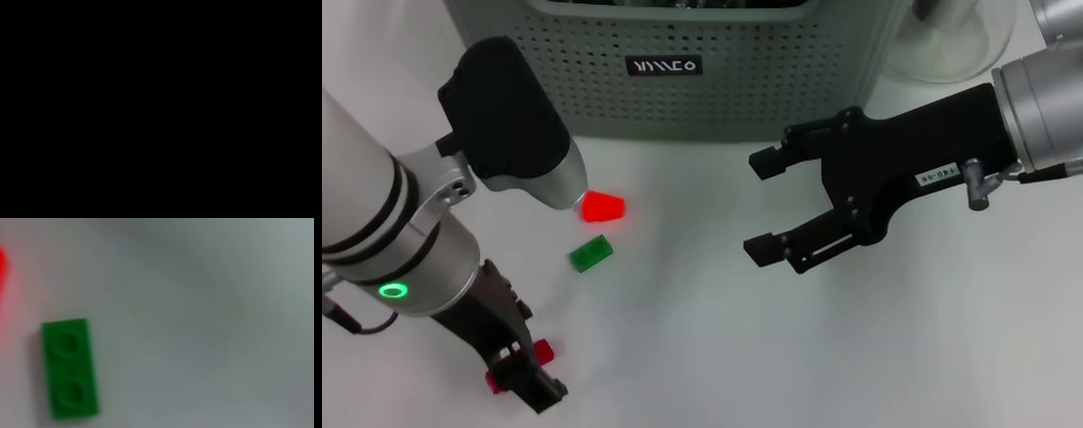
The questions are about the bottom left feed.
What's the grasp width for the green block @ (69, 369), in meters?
0.016 m

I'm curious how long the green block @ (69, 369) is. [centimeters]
3.3 cm

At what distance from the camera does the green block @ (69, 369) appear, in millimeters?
201 mm

